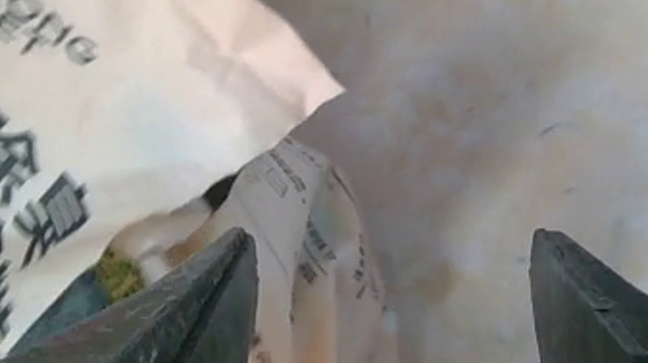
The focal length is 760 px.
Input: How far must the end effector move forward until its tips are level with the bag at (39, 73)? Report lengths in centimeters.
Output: 6.0 centimeters
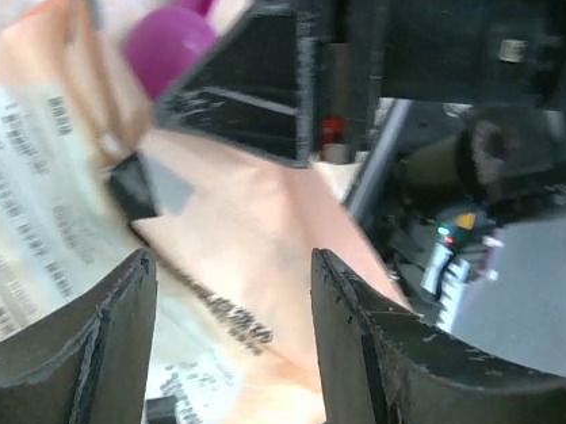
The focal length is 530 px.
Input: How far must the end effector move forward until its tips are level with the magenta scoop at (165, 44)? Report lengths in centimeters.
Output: 17.6 centimeters
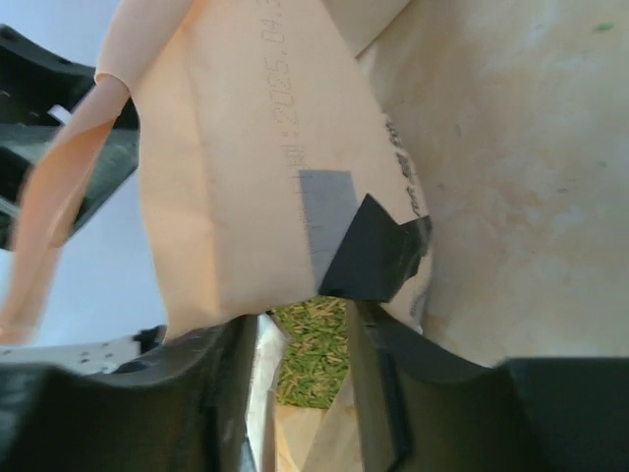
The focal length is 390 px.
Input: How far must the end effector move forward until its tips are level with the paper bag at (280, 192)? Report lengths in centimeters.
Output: 1.0 centimeters
